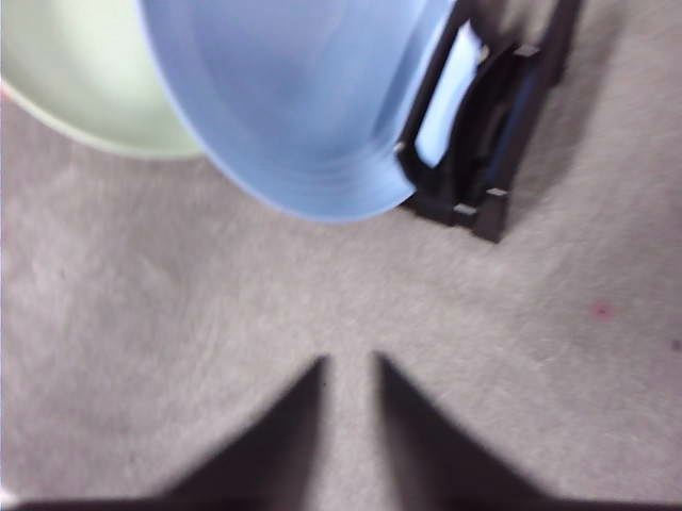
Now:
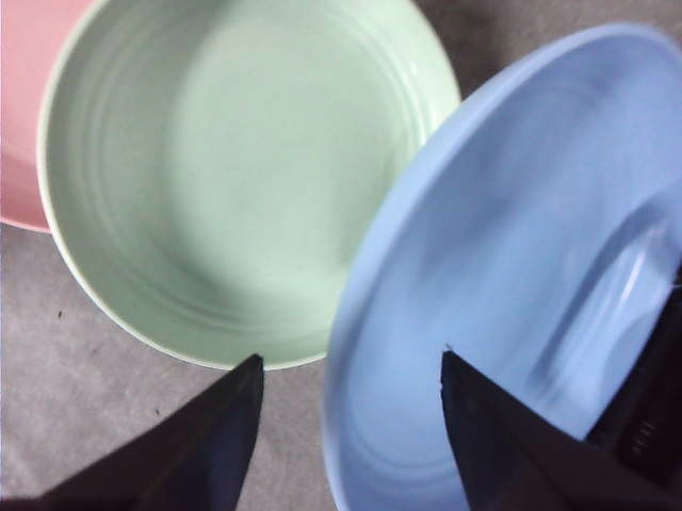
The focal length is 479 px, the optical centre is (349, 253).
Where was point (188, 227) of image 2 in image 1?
[67, 26]
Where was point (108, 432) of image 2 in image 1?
[13, 302]
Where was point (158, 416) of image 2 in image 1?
[61, 275]
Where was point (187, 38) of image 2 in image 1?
out of view
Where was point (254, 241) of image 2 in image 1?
[130, 50]
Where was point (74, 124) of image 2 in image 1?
out of view
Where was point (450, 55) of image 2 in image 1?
out of view
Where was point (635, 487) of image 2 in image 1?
on the gripper
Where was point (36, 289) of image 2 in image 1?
out of view
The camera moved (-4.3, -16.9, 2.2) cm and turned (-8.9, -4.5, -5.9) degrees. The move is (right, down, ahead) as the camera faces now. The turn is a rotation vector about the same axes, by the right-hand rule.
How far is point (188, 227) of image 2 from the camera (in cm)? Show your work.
Same point in image 1: (67, 26)
Lens distortion: small
Corrected for the turn = (67, 26) rotated by (8.9, 4.5, 5.9) degrees = (121, -89)
Parallax in y = -89 - 227 = -316 px
Pixels from centre = -89 - 253 = -342 px
Depth = (focal length * move down - pixels from centre * move ahead) / parallax = (479 * (-16.9) - (-342) * 2.2) / (-316) = (-8095.1 - (-752.4)) / (-316) = -7342.7 / (-316) = 23.2 cm
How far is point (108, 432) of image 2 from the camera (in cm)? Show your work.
Same point in image 1: (13, 302)
Lens distortion: small
Corrected for the turn = (13, 302) rotated by (8.9, 4.5, 5.9) degrees = (66, 196)
Parallax in y = 196 - 432 = -236 px
Pixels from centre = 196 - 253 = -57 px
Depth = (focal length * move down - pixels from centre * move ahead) / parallax = (479 * (-16.9) - (-57) * 2.2) / (-236) = (-8095.1 - (-125.4)) / (-236) = -7969.7 / (-236) = 33.8 cm
